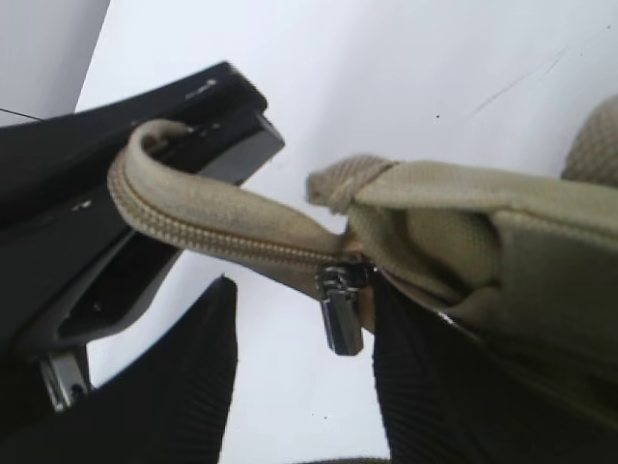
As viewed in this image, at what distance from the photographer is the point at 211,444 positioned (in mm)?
91

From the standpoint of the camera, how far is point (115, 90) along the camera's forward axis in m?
0.47

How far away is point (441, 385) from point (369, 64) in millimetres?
262

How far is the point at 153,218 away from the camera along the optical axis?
99 millimetres

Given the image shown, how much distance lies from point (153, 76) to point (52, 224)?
35.8 cm

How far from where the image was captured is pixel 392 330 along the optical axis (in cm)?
9.7

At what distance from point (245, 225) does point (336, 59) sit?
0.24 m

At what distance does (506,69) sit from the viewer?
0.847ft

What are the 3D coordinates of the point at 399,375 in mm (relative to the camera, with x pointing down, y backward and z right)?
(32, -94, 17)

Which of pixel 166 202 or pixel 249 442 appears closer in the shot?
pixel 166 202

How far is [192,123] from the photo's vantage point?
0.394 ft

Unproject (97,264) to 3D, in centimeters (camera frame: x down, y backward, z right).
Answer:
(1.2, -11.6, -5.2)

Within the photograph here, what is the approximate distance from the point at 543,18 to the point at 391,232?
0.701 feet

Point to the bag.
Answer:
[483, 232]

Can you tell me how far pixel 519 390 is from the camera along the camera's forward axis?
7.2 centimetres

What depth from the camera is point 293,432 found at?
1.068 feet

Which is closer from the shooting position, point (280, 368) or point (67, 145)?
point (67, 145)
